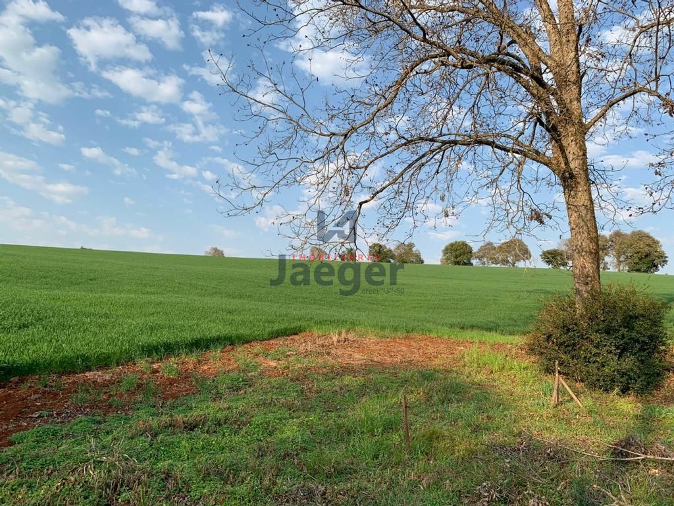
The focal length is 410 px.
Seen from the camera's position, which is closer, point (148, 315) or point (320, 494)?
point (320, 494)

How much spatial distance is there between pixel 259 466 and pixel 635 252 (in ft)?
153

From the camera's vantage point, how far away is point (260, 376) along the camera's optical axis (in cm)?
664

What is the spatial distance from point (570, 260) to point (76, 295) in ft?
44.9

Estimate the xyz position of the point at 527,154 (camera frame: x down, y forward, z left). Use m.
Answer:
(-1.76, 7.37, -3.41)

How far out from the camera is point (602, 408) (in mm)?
5801

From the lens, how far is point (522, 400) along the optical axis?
19.4 ft

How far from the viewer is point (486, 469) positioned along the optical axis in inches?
141

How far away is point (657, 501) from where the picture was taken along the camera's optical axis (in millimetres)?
3170

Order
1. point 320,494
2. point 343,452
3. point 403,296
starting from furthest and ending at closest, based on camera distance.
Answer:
1. point 403,296
2. point 343,452
3. point 320,494

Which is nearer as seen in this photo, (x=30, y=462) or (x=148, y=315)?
(x=30, y=462)

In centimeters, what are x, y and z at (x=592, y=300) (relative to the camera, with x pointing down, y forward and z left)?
(81, 698, -434)

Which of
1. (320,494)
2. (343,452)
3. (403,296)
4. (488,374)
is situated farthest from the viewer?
(403,296)

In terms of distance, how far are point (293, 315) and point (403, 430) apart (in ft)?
30.0

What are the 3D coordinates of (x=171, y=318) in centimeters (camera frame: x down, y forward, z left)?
(168, 1057, 425)

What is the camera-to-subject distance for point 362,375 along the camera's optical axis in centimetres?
689

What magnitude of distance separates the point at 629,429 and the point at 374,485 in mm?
3587

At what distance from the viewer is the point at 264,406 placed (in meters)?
5.12

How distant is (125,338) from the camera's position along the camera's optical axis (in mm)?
8055

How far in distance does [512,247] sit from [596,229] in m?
1.84

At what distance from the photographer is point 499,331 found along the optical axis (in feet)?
47.4

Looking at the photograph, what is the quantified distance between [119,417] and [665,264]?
6942 centimetres
